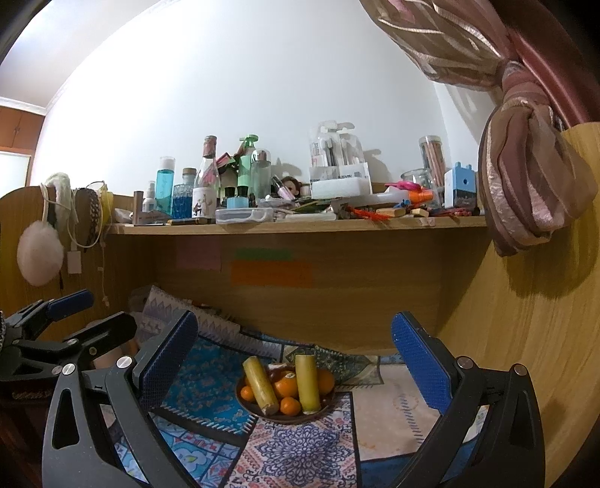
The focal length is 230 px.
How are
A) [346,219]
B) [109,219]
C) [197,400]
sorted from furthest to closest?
[109,219], [197,400], [346,219]

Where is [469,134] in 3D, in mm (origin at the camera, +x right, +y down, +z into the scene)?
(384, -248, 349)

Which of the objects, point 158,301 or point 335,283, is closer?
point 158,301

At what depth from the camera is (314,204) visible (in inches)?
13.35

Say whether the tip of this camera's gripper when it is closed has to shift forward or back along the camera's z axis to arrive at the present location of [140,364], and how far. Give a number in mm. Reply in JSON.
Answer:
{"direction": "back", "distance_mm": 66}

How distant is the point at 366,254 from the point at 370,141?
0.276m

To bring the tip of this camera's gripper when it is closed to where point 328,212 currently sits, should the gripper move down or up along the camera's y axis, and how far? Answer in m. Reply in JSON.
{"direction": "up", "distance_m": 0.086}

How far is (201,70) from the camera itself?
56.9 centimetres

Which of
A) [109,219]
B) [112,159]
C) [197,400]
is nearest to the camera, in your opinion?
[197,400]

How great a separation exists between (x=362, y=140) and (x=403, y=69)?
292 mm

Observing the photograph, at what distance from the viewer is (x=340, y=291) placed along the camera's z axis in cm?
52.7

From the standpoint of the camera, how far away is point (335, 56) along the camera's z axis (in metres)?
0.492

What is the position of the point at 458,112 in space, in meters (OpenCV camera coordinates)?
(0.389, -0.320, 0.369)

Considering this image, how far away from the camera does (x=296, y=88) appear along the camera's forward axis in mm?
523

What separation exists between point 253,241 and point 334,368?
372 mm

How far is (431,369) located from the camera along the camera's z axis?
64 millimetres

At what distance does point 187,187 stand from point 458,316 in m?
0.599

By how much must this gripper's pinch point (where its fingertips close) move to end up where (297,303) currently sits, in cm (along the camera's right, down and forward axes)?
(0.9, 9.7, 42.0)

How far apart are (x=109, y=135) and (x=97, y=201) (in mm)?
619

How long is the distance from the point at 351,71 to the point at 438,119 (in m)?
0.269

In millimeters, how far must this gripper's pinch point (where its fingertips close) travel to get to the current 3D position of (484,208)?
220

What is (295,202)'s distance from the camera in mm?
373

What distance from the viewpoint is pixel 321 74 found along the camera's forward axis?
19.94 inches

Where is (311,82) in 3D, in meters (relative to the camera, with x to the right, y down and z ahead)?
(0.050, -0.453, 0.514)

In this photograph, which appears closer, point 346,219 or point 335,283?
point 346,219

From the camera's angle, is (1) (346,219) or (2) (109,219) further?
(2) (109,219)

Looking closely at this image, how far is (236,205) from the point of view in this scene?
34.3 cm
